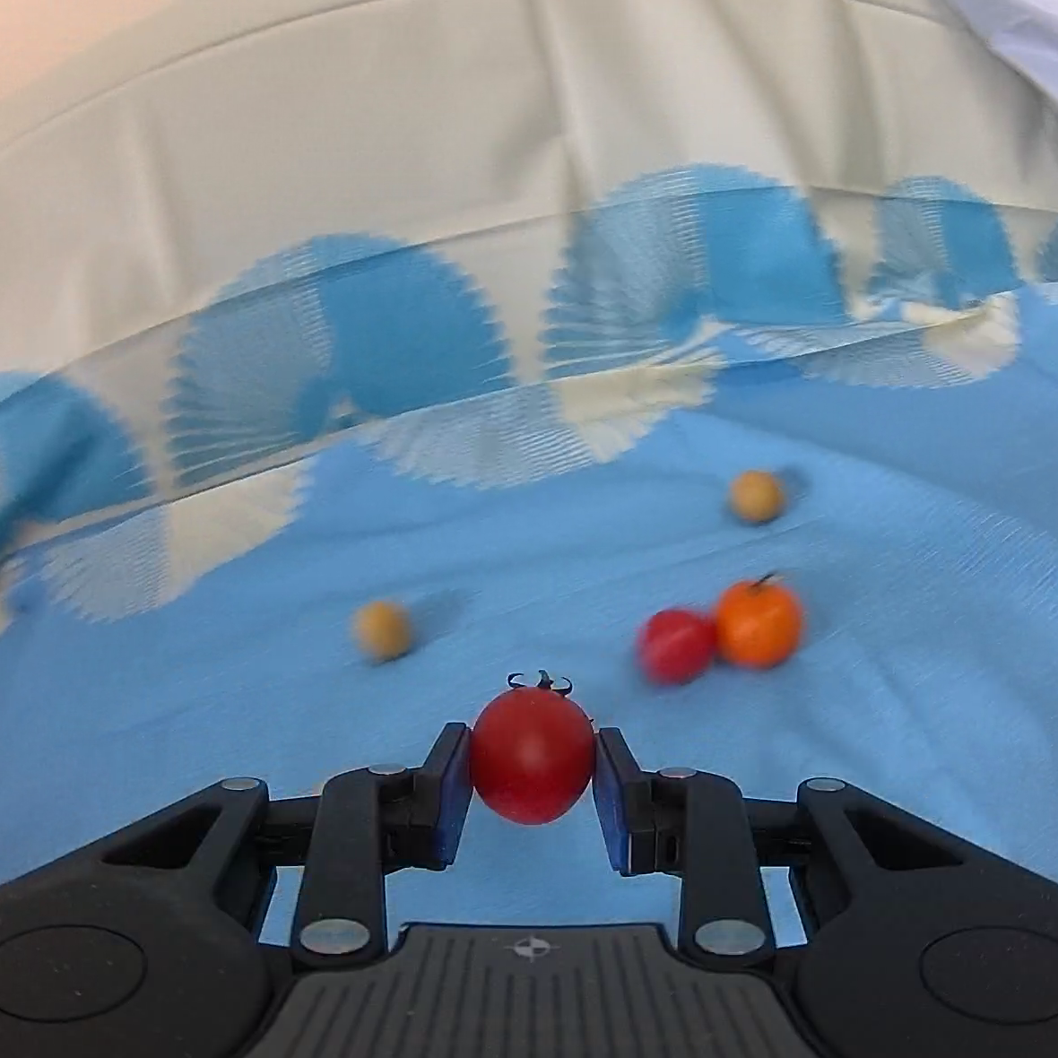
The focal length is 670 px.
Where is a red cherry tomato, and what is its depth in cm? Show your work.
Location: (533, 756)
Edges: (533, 683), (533, 825)
Span in the image = 825 - 683 = 142 px
Real span ≈ 2.9 cm
Depth = focal length × real span / span in the image = 670 × 2.9 / 142 = 13.7 cm
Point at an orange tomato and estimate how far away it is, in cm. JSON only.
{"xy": [759, 621], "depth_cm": 24.7}
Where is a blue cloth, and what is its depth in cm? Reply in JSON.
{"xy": [512, 582], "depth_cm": 32.5}
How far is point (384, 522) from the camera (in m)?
0.391
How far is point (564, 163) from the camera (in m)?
0.429
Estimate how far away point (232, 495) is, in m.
0.444
